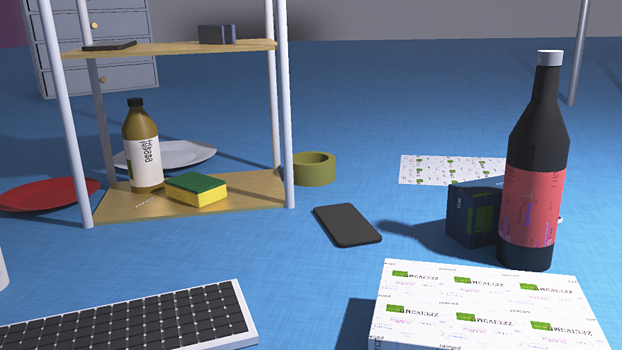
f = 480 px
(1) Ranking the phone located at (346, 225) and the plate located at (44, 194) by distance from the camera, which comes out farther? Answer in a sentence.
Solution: Of the phone located at (346, 225) and the plate located at (44, 194), the one farther from the camera is the plate.
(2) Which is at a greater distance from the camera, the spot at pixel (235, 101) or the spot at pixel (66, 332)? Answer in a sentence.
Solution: Between the spot at pixel (235, 101) and the spot at pixel (66, 332), the more distant from the lens is the spot at pixel (235, 101).
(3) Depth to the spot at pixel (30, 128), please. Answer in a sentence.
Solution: The estimated depth of the spot at pixel (30, 128) from the camera is 1628 mm.
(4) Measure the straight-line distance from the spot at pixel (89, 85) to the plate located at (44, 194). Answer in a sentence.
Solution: The 3D distance between the spot at pixel (89, 85) and the plate located at (44, 194) comes to 1387 mm.
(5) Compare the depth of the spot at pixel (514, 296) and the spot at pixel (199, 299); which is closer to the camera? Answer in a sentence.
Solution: Out of the spot at pixel (514, 296) and the spot at pixel (199, 299), closest to the camera is the spot at pixel (514, 296).
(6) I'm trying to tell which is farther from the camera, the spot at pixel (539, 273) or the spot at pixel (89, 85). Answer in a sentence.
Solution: Of the pair the spot at pixel (539, 273) and the spot at pixel (89, 85), the one farther out is the spot at pixel (89, 85).
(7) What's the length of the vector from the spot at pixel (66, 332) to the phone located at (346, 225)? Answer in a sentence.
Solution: The estimated distance from the phone located at (346, 225) to the spot at pixel (66, 332) is 445 mm.
